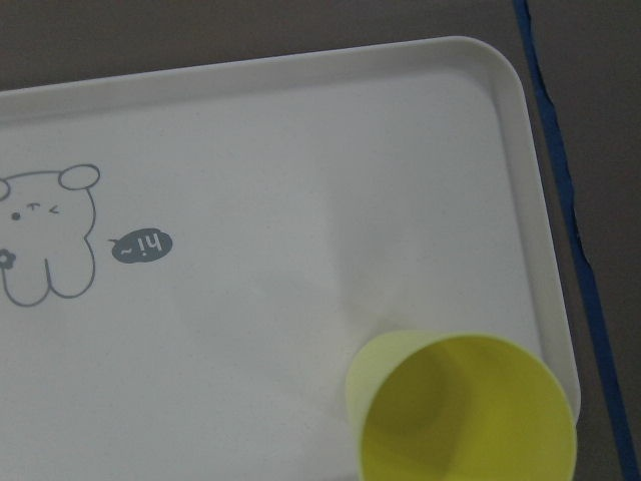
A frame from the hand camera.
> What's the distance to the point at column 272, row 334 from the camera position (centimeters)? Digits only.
23.1
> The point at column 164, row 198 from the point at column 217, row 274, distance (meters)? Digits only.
0.045
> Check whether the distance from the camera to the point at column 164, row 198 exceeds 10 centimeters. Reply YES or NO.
YES
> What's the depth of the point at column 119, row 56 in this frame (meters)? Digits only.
0.232
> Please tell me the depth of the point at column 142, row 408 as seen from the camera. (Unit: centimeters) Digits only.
22.2
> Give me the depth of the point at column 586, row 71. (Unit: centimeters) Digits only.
26.0
